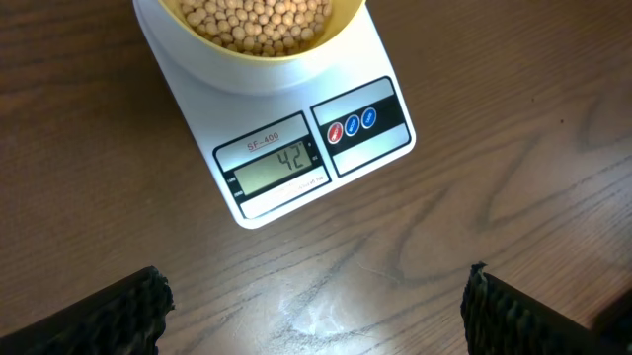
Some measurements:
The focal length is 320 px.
does the spot at (382, 329) exceed 8 inches in distance from the camera
Yep.
does the spot at (299, 127) exceed 18 inches in distance from the camera
Nope.
does the spot at (414, 151) exceed 4.5 inches in distance from the camera
Yep.
does the spot at (384, 174) exceed 5 inches in distance from the camera
Yep.
does the spot at (368, 310) exceed 4.2 inches in distance from the camera
Yep.
does the spot at (416, 290) exceed 30 inches in distance from the camera
Nope.
I'd like the distance from the camera to the spot at (597, 180). (Unit: inches) Leave out the unit.
12.5
need distance the spot at (382, 329) to the spot at (414, 151)
(Unit: inches) Leave out the unit.
5.8
